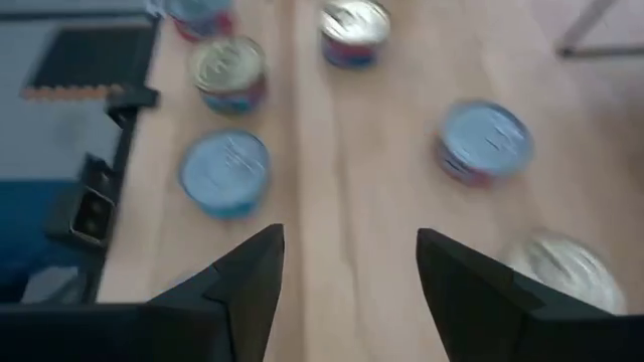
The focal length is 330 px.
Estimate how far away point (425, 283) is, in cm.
9.8
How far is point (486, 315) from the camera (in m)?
0.07
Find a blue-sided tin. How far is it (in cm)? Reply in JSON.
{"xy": [224, 170], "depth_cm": 30.6}
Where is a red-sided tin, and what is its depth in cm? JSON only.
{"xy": [202, 16], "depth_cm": 39.7}
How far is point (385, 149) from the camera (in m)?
0.35
